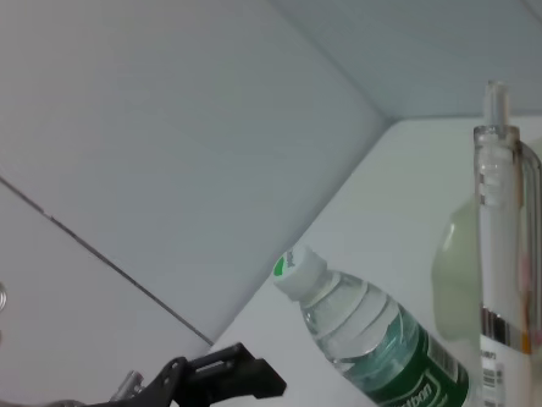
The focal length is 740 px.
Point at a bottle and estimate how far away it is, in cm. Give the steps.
Location: (363, 330)
Opposite edges: (350, 380), (412, 316)
Apparent span = sqrt((412 - 350)^2 + (380 - 316)^2) = 89 px
Actual span ≈ 5.7 cm
Depth = focal length * actual span / apparent span = 740 * 5.7 / 89 = 47.4 cm
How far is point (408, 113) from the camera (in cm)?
95.3
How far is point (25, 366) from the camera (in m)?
0.84
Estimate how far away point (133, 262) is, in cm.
88.2
